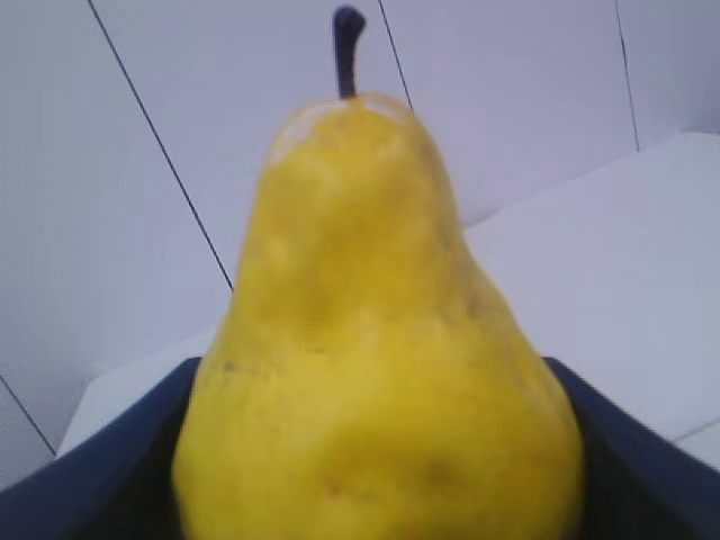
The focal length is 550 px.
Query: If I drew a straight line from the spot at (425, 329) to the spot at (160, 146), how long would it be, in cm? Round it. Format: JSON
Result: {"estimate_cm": 82}
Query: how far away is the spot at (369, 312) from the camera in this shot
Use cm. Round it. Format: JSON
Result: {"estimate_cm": 8}
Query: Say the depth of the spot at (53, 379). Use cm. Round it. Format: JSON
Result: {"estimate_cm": 92}
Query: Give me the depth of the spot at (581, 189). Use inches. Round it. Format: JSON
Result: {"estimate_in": 39}
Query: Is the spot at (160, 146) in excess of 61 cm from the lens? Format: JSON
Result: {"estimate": true}
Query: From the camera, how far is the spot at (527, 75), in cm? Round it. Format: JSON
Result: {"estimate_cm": 91}
